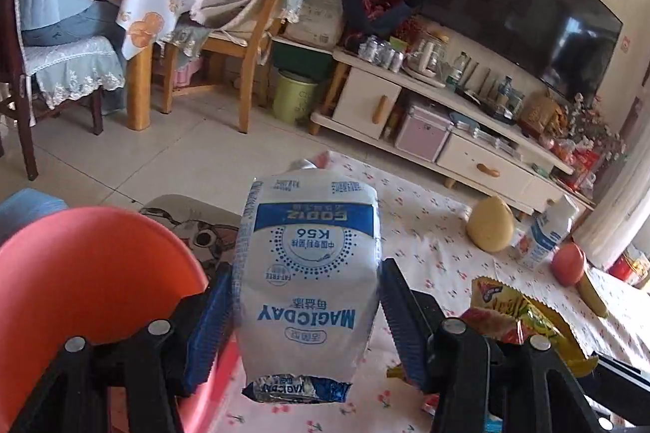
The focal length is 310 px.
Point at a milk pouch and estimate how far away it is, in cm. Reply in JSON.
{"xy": [306, 268], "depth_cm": 10.8}
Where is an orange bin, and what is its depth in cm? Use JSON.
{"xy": [77, 288], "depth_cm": 23.4}
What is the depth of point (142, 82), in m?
1.065
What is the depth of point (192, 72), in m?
1.596
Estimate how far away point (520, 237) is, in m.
0.471
